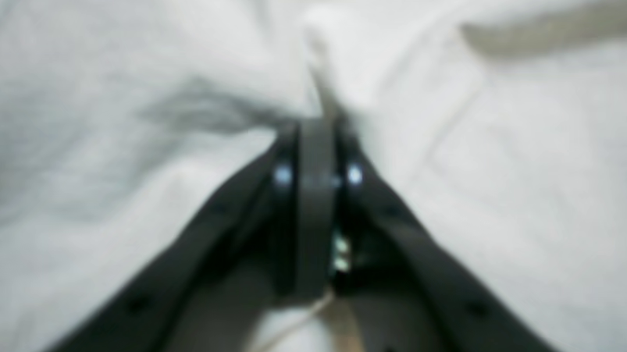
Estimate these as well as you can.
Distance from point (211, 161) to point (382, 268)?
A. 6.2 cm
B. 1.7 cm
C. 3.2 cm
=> A. 6.2 cm
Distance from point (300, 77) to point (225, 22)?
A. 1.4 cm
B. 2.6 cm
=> B. 2.6 cm
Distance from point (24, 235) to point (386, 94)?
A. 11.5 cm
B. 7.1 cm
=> A. 11.5 cm
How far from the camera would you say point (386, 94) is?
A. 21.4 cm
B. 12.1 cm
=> B. 12.1 cm
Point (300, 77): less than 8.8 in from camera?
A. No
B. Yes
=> B. Yes
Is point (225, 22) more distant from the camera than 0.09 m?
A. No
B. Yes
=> B. Yes
